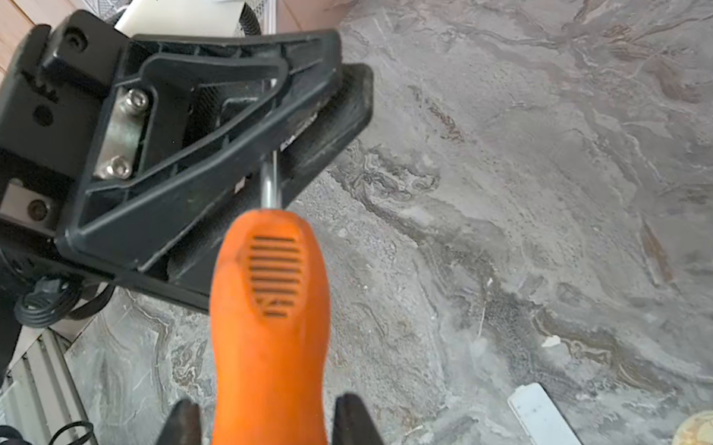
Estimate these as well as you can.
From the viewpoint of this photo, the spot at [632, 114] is 0.487 meters away.
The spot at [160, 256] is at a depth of 0.145 meters.
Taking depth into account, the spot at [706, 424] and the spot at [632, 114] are 0.239 meters apart.
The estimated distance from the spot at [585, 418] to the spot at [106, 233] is 0.350 meters.
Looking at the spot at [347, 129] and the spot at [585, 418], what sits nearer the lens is the spot at [347, 129].
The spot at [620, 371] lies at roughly 0.390 meters from the camera.
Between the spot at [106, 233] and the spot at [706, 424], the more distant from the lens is the spot at [706, 424].
